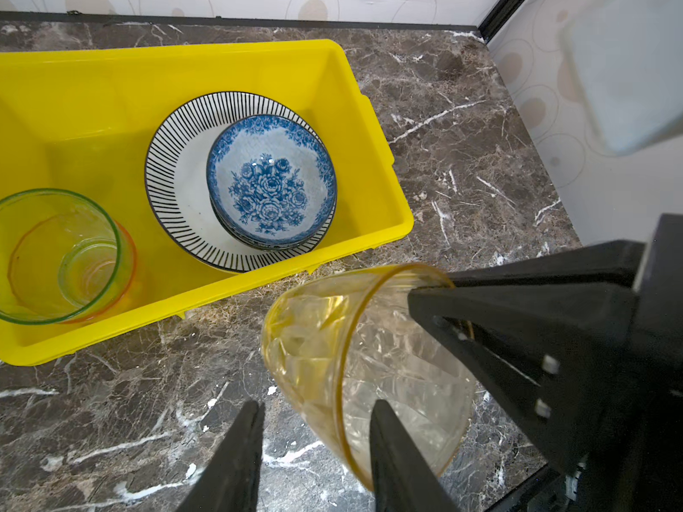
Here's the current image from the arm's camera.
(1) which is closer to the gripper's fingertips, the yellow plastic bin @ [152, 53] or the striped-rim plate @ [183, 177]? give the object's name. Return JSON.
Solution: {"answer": "striped-rim plate"}
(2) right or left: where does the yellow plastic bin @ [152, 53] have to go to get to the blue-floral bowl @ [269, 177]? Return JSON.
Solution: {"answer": "right"}
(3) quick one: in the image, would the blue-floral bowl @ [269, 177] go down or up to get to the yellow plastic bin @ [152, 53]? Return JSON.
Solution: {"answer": "up"}
